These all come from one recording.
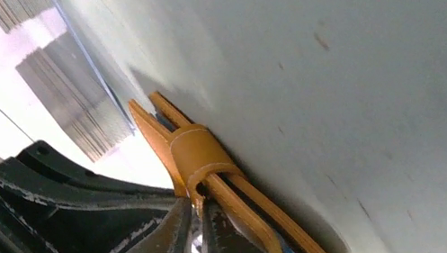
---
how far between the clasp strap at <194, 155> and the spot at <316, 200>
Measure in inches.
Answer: It comes to 2 inches.
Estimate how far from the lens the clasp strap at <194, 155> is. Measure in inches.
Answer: 5 inches or so.
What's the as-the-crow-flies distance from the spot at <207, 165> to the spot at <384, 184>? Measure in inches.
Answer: Just about 3 inches.
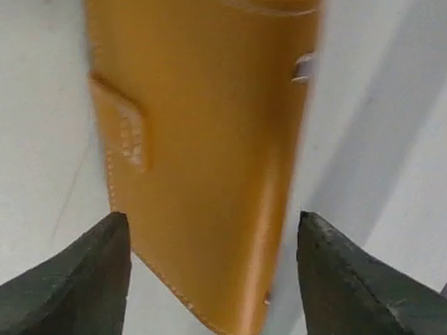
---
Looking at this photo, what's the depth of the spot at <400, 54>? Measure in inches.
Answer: It's roughly 11 inches from the lens.
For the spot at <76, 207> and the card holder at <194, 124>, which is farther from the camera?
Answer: It would be the spot at <76, 207>.
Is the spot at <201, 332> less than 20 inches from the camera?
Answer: yes
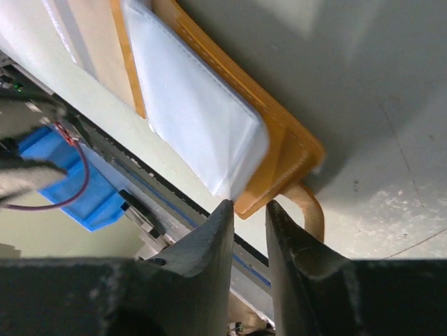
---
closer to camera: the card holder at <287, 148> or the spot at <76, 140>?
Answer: That would be the card holder at <287, 148>.
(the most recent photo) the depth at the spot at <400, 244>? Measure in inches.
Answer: Roughly 4 inches.
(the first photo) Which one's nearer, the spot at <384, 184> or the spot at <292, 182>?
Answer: The spot at <384, 184> is closer.
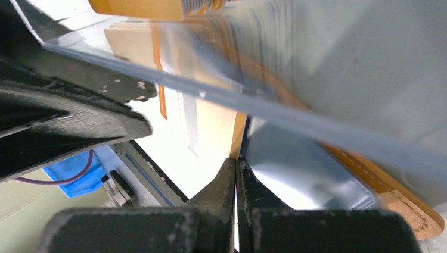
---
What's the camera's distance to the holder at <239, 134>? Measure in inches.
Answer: Somewhere near 6 inches.
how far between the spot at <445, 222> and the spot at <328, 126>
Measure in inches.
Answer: Looks like 2 inches.
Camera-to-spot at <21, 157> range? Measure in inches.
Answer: 5 inches.
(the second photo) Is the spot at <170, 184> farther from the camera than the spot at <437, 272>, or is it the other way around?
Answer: The spot at <437, 272>, I'd say.
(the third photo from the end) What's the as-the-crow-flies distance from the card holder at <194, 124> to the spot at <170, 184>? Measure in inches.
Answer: I get 1 inch.
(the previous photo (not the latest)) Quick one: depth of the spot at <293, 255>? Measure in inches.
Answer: The spot at <293, 255> sits about 3 inches away.
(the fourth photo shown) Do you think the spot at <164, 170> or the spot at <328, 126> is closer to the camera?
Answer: The spot at <328, 126>, by the look of it.
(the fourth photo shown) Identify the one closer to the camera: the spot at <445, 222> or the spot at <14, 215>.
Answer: The spot at <445, 222> is nearer the lens.
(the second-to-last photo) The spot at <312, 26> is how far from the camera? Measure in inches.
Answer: Its depth is about 3 inches.
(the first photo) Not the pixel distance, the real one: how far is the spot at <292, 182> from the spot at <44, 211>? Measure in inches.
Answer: 6 inches
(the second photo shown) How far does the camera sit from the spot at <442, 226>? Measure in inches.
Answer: The camera is 17 inches from the spot at <442, 226>.
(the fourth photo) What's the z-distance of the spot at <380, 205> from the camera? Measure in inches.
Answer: 4 inches, roughly.
